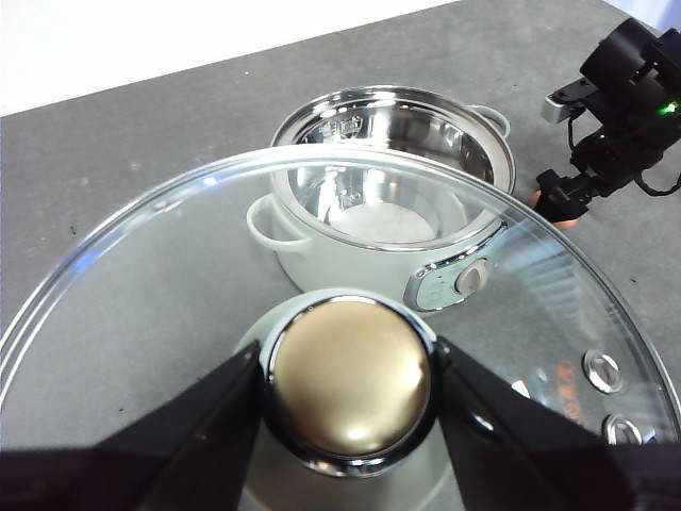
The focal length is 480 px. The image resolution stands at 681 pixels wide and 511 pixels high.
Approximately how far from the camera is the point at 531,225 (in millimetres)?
199

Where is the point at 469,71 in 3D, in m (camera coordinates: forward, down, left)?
(0.815, -0.310, -0.204)

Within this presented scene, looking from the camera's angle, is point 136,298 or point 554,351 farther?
point 136,298

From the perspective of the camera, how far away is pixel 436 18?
928mm

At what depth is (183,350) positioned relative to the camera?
485 millimetres

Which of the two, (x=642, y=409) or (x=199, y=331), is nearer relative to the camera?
(x=642, y=409)

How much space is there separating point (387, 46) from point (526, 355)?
0.613 metres

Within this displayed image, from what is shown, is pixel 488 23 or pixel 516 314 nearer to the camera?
pixel 516 314

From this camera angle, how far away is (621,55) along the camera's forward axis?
1.319 feet

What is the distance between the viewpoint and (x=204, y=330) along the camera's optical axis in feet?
1.641

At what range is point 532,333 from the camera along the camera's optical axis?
0.502m

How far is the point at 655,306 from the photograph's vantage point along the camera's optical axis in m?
0.530

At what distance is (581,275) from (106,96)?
770mm

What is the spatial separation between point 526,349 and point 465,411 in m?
0.427

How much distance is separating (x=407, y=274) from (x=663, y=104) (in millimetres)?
253

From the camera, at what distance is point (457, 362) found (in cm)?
11.1

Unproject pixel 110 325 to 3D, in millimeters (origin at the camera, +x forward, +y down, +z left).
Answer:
(500, 71, 245)
